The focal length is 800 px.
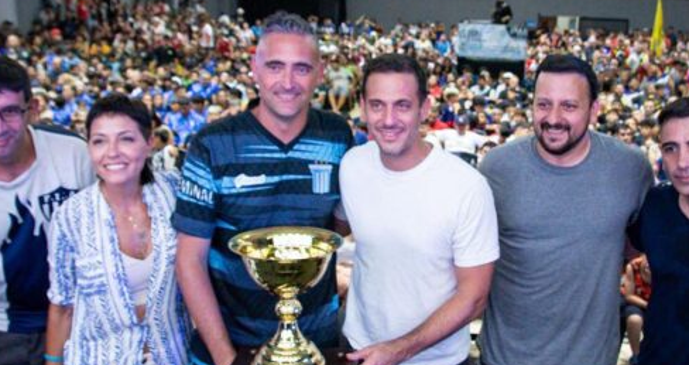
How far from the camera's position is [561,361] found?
7.78 feet

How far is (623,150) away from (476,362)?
2364 millimetres

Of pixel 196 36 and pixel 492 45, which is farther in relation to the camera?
pixel 196 36

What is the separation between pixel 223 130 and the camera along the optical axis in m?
2.23

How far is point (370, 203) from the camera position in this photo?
2208mm

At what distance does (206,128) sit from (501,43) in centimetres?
1529

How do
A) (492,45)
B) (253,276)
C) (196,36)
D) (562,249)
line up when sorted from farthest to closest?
1. (196,36)
2. (492,45)
3. (562,249)
4. (253,276)

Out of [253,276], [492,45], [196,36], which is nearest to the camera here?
[253,276]

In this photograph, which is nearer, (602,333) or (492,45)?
(602,333)

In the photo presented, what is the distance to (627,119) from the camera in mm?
11924

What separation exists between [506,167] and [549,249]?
0.27m

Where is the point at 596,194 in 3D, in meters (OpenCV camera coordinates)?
(0.73, 0.03, 2.32)

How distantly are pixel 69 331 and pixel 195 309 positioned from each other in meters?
0.41

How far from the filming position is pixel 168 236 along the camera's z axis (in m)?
2.25

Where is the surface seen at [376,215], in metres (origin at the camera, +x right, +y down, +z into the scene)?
(0.09, 0.09, 2.20)

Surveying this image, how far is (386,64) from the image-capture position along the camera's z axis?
2176 millimetres

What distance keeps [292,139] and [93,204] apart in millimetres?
591

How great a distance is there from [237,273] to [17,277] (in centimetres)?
74

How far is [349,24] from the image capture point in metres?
27.0

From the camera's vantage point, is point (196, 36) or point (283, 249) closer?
point (283, 249)

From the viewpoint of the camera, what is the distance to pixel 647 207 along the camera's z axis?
7.81 ft

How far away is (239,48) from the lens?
70.4 ft

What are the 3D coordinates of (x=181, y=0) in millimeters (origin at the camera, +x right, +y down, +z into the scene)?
(-4963, -5521, 24192)
